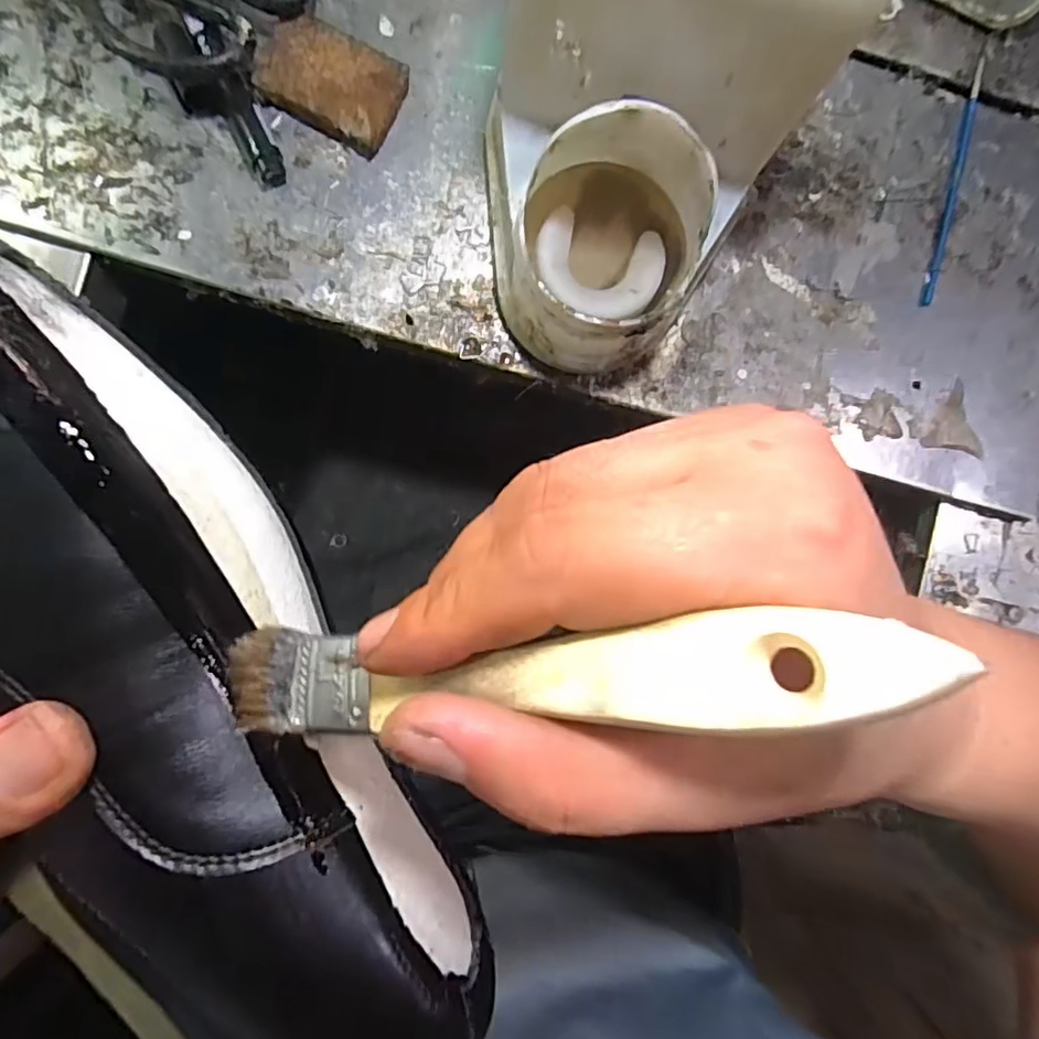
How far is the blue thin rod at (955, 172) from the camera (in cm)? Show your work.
Opposite edges: (988, 37), (925, 306)
Physical size ~ 16.4 cm
Apparent size = sqrt((988 - 925)**2 + (306 - 37)**2) = 276 px
Focal length ~ 610 px
Distance from the camera = focal length * physical size / apparent size = 610 * 16.4 / 276 = 36.2 cm
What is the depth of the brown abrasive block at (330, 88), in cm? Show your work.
Opposite edges: (257, 44), (396, 118)
Physical size ~ 8.4 cm
Apparent size = sqrt((396 - 257)**2 + (118 - 44)**2) = 157 px
Distance from the camera = focal length * physical size / apparent size = 610 * 8.4 / 157 = 32.6 cm
